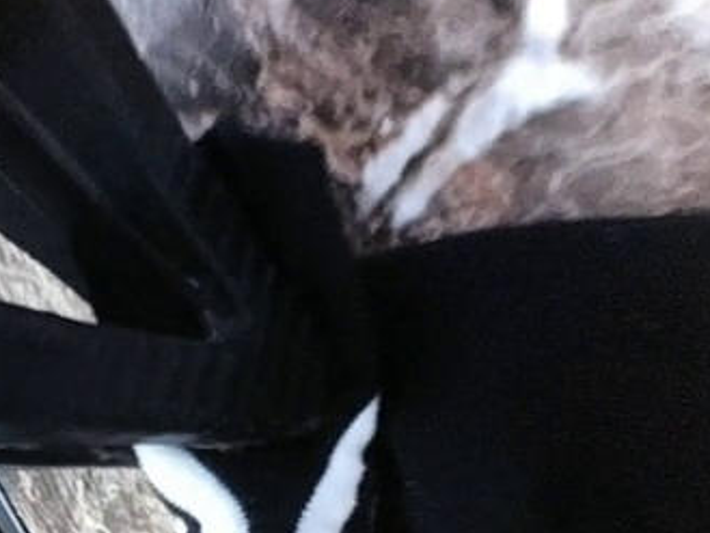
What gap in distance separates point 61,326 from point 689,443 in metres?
0.063

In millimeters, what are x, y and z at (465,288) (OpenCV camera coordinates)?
(13, 2, 85)

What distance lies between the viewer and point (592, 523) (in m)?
0.078

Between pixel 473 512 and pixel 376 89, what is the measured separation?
0.172ft

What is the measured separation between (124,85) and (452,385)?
0.049 metres

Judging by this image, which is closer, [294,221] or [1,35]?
[1,35]

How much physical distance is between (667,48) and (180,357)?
59 mm

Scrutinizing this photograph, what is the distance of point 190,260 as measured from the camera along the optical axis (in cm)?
7.7

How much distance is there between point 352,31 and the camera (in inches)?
3.57

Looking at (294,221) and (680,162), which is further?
(294,221)

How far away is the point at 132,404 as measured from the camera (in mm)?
63

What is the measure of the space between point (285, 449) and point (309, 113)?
0.043m

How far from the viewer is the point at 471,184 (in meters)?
0.084

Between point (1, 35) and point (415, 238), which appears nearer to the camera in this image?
point (1, 35)

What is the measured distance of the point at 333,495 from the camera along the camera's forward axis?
81mm

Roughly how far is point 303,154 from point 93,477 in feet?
0.247

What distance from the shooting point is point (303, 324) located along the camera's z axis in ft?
0.279

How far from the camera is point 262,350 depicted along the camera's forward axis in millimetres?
80

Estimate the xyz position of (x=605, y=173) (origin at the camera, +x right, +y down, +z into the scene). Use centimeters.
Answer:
(2.7, -1.0, 7.6)

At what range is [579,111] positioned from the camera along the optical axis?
7.7 centimetres

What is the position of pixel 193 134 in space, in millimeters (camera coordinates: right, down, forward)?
(-23, -20, 106)
